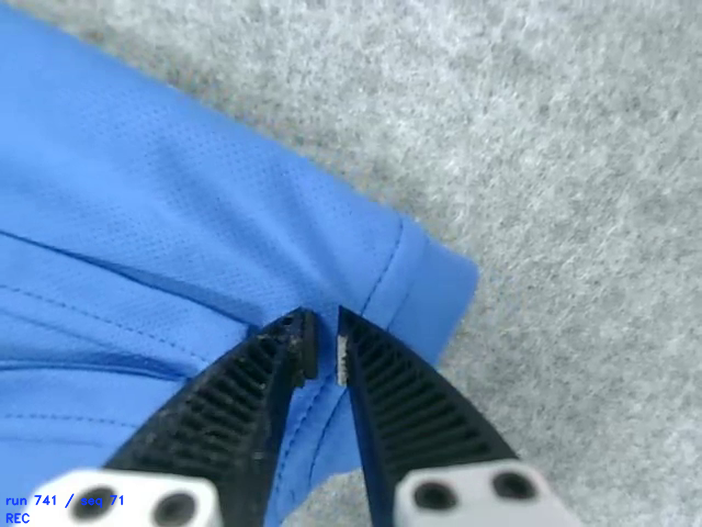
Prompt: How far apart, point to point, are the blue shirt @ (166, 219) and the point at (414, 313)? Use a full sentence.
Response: Taking depth into account, the blue shirt @ (166, 219) and the point at (414, 313) are 6.4 centimetres apart.

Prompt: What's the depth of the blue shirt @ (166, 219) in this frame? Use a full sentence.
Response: In camera coordinates, the blue shirt @ (166, 219) has a depth of 11.4 centimetres.

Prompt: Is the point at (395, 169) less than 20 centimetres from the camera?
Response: Yes

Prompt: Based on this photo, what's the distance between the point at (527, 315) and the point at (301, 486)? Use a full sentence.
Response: Measured in 3D, the distance from the point at (527, 315) to the point at (301, 486) is 7.7 centimetres.

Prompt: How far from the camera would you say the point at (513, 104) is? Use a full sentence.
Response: The picture puts the point at (513, 104) at a depth of 11.7 centimetres.

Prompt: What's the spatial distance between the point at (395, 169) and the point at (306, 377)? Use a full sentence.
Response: The distance from the point at (395, 169) to the point at (306, 377) is 5.4 centimetres.

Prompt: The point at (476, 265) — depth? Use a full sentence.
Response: As far as I can tell, the point at (476, 265) is 12.7 centimetres from the camera.

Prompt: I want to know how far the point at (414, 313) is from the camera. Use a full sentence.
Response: The depth of the point at (414, 313) is 12.7 centimetres.

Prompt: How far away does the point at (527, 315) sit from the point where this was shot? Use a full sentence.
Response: The range from the camera to the point at (527, 315) is 13.3 centimetres.

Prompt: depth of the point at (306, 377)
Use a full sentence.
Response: Looking through the camera, the point at (306, 377) is about 12.1 centimetres away.

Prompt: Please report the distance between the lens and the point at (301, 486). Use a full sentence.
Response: The z-distance from the camera to the point at (301, 486) is 13.7 centimetres.

